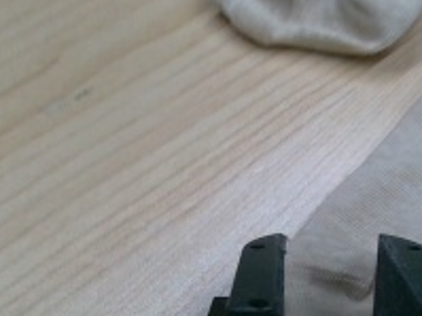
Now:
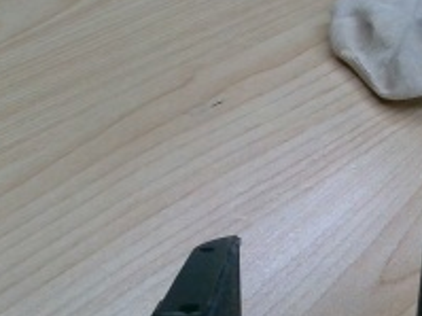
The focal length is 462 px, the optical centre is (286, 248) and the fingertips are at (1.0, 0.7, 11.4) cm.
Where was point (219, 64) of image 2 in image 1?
[94, 36]
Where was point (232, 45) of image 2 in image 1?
[113, 8]
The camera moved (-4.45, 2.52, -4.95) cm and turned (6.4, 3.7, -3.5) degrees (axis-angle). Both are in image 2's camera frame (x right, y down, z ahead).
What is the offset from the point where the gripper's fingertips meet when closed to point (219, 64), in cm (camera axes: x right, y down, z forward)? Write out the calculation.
Match in image 1: (94, 36)
Lens distortion: small
With the camera's turn undone = (94, 36) rotated by (-6.4, -3.7, 3.5) degrees = (79, 79)
Parallax in x = 79 - 219 = -140 px
Pixels from centre = 79 - 286 = -207 px
Depth = (focal length × move right - pixels from centre × move ahead) / parallax = (462 × (-4.45) - (-207) × (-4.95)) / (-140) = (-2055.9 - 1024.65) / (-140) = -3080.55 / (-140) = 22.0 cm
Right of the camera = (x - centre x) × depth / focal length = (219 - 286) × 22.0 / 462 = -3.2 cm
Down from the camera = (y - centre y) × depth / focal length = (64 - 248) × 22.0 / 462 = -8.8 cm
Offset = (right, down, depth) - fingertips = (-3.2, -8.8, 22.0) - (1.0, 0.7, 11.4) = (-4.2, -9.5, 10.6) cm
Between the fingers? no
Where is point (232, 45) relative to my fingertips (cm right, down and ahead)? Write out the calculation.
Match in image 1: (113, 8)
Lens distortion: small
With the camera's turn undone = (113, 8) rotated by (-6.4, -3.7, 3.5) degrees = (101, 55)
Parallax in x = 101 - 232 = -131 px
Pixels from centre = 101 - 286 = -185 px
Depth = (focal length × move right - pixels from centre × move ahead) / parallax = (462 × (-4.45) - (-185) × (-4.95)) / (-131) = (-2055.9 - 915.75) / (-131) = -2971.65 / (-131) = 22.7 cm
Right of the camera = (x - centre x) × depth / focal length = (232 - 286) × 22.7 / 462 = -2.7 cm
Down from the camera = (y - centre y) × depth / focal length = (45 - 248) × 22.7 / 462 = -10.0 cm
Offset = (right, down, depth) - fingertips = (-2.7, -10.0, 22.7) - (1.0, 0.7, 11.4) = (-3.7, -10.7, 11.3) cm
Between the fingers? no
